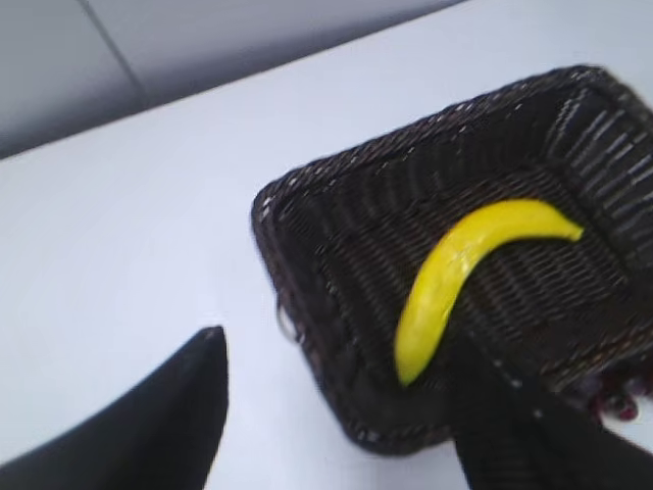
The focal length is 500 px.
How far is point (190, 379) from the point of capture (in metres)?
0.092

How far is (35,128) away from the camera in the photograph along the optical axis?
1.630 feet

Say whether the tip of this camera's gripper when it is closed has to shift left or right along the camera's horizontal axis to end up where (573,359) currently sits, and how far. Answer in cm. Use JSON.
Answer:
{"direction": "right", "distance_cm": 14.3}

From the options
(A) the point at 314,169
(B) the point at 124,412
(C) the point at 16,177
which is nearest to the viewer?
(B) the point at 124,412

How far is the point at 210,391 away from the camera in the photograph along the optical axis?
0.340 ft

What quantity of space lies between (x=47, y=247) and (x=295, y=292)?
0.801 feet

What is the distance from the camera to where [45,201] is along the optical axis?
44.1 centimetres

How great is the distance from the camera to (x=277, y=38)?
50.2 centimetres

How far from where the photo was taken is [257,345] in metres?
0.397

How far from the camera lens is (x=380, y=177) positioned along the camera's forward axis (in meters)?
0.403

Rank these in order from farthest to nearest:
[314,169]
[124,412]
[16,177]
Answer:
1. [16,177]
2. [314,169]
3. [124,412]

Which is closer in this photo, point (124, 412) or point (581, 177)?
point (124, 412)

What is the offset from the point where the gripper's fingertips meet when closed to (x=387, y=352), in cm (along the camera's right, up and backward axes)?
(4.2, -6.1, -26.3)

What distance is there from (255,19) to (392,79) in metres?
0.144

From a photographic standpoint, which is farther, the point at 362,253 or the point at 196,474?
the point at 362,253

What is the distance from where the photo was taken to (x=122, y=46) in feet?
1.520

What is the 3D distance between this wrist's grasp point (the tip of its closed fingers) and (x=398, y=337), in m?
0.249

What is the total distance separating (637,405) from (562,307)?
81 millimetres

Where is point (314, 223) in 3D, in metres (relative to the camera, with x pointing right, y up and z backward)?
(-0.012, 0.006, -0.392)

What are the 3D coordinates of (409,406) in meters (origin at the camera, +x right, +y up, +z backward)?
(0.051, -0.112, -0.321)

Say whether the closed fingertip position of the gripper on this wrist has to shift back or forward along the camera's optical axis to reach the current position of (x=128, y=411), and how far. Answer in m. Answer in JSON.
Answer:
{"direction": "back", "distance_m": 0.040}

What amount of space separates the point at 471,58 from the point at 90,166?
0.359 m

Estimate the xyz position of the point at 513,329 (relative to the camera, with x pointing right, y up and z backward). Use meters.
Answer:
(0.140, -0.075, -0.383)

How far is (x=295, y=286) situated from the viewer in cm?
32.3

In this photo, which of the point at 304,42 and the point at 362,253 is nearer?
the point at 362,253

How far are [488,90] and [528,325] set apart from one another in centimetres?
21.1
